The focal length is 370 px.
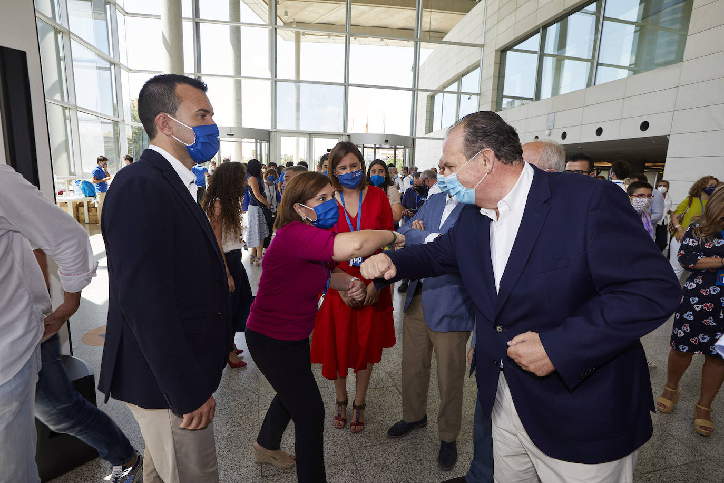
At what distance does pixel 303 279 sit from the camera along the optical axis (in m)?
1.83

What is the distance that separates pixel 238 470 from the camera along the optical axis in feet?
7.18

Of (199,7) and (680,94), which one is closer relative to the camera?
(680,94)

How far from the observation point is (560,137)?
36.2 ft

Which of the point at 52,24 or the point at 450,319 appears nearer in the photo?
the point at 450,319

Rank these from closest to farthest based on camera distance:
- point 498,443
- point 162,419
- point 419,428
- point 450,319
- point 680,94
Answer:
1. point 162,419
2. point 498,443
3. point 450,319
4. point 419,428
5. point 680,94

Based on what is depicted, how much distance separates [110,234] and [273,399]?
1.34 metres

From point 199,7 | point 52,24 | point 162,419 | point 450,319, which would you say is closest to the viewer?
point 162,419

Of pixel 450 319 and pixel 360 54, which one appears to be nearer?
pixel 450 319

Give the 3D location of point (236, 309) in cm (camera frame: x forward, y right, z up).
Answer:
(329, -112, -61)

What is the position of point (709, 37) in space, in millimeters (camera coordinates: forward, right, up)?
(7094, 6671, 3920)

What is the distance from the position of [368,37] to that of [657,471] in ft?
48.3

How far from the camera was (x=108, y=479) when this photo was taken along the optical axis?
2.03 m

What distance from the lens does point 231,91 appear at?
13438 mm

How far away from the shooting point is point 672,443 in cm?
252

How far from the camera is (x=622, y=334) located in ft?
3.32

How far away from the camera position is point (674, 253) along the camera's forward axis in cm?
569

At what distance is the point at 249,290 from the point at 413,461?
6.86ft

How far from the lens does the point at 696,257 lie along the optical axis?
2.56m

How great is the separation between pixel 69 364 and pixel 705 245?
4064mm

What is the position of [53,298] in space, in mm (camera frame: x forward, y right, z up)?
(2293, -1914, -355)

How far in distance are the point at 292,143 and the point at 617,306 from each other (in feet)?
46.7

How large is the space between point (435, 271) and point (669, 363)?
257cm
